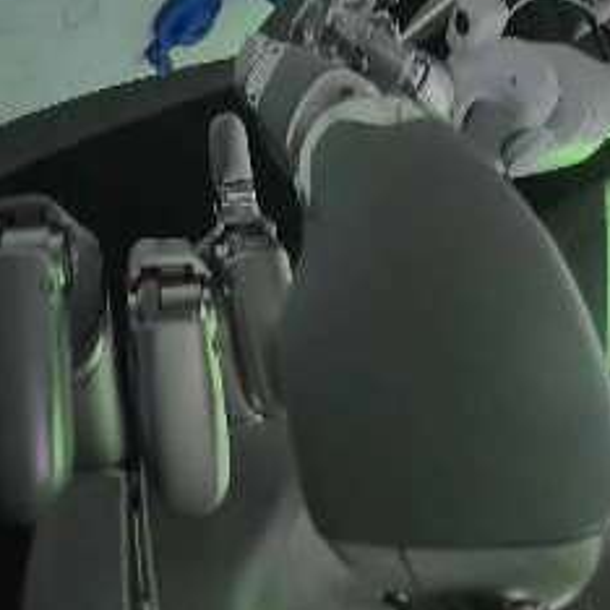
I'm trying to figure out how much farther back the point at 572,27 is than the point at 118,32. Any idea? Answer: 82.7 cm.
How much distance separates the camera from the point at 27,61? Answer: 15.7 cm.
What's the length of the vector from the point at 194,76 to the point at 105,3? Answer: 23.4 cm.
So how far is the point at 118,32 from the point at 27,61? Answer: 7.3 cm.
Distance from camera: which is greater, the point at 76,58 or the point at 105,3? Answer: The point at 76,58.
